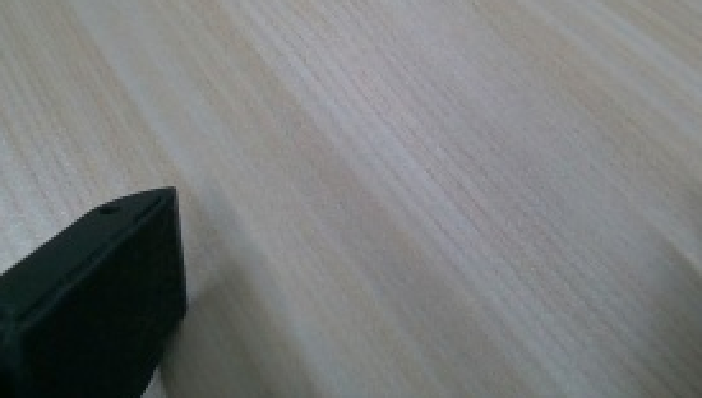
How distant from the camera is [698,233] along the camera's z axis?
9.9cm

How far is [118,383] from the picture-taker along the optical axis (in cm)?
7.3

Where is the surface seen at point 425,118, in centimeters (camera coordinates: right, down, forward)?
(1.5, -1.7, 11.3)

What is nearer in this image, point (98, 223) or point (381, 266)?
point (98, 223)

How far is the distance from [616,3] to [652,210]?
0.170 ft

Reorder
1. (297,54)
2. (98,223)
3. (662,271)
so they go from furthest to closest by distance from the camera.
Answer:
(297,54) > (662,271) > (98,223)

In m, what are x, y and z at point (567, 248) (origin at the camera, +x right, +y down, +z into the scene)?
(0.040, 0.009, 0.100)

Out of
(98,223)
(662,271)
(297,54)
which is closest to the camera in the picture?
(98,223)

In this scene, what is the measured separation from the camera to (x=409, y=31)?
0.402 ft

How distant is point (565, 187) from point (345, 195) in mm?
42

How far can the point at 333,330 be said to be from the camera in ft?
0.32

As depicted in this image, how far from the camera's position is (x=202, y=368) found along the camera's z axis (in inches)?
3.81

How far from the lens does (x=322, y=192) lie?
10.8 centimetres

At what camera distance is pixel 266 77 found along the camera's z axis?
0.12 metres

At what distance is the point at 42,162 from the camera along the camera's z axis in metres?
0.12

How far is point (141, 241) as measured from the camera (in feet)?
0.25

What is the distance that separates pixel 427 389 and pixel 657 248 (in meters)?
0.05

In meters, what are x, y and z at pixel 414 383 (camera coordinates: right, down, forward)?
(0.011, 0.030, 0.093)

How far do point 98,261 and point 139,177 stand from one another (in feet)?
0.16

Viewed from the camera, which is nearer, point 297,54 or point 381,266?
point 381,266

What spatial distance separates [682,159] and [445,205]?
0.159 feet

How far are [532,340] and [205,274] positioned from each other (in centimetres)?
5.9
